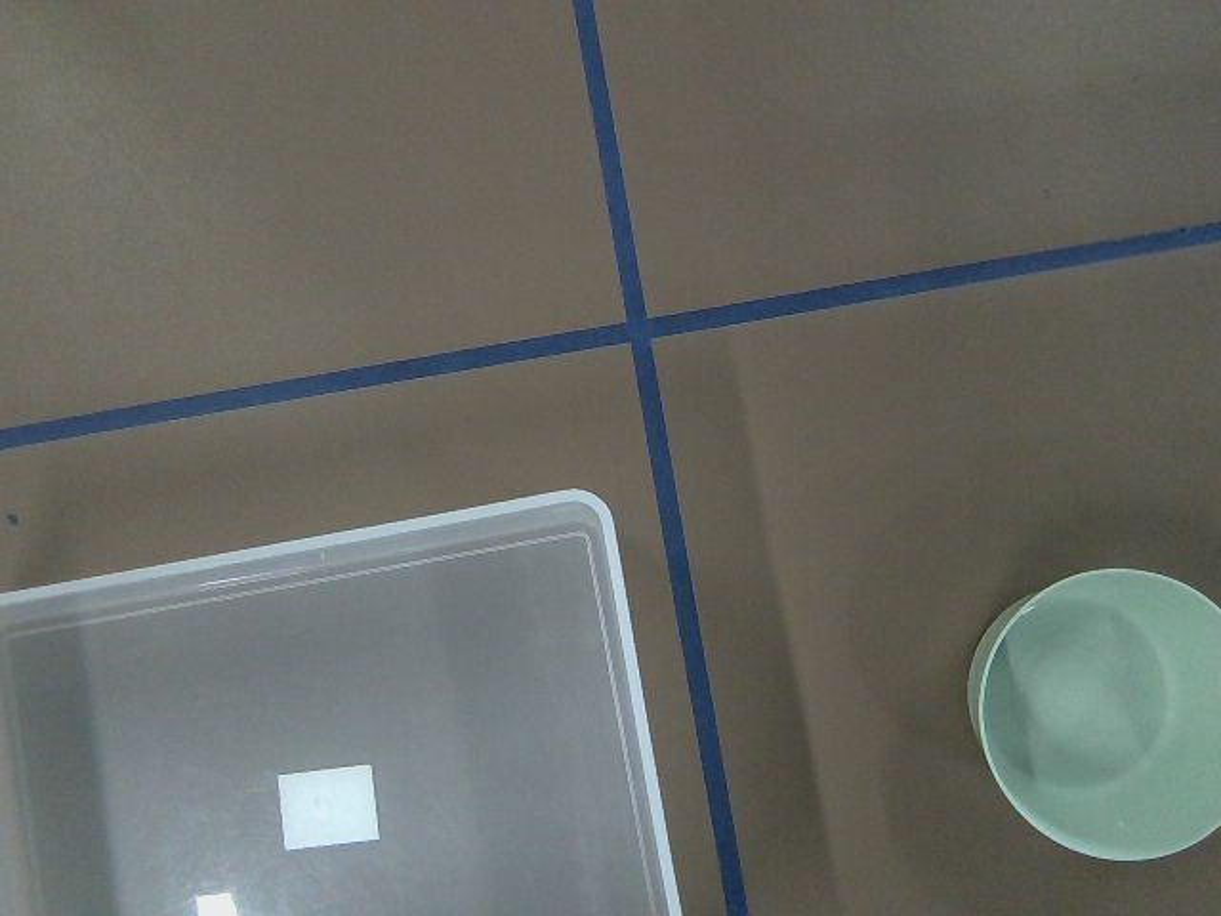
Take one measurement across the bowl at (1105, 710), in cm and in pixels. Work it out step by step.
Real size: about 12.2 cm
Edges: (1094, 571), (1094, 857)
Size in the image = 857 - 571 = 286 px
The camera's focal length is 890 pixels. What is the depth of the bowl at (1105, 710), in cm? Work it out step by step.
Distance from the camera = focal length * real size / size in the image = 890 * 12.2 / 286 = 38.0 cm
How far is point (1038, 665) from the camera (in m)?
0.41
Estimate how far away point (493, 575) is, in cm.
42.0
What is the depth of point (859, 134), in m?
0.43
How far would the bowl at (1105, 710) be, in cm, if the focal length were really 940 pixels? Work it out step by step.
Distance from the camera = focal length * real size / size in the image = 940 * 12.2 / 286 = 40.1 cm
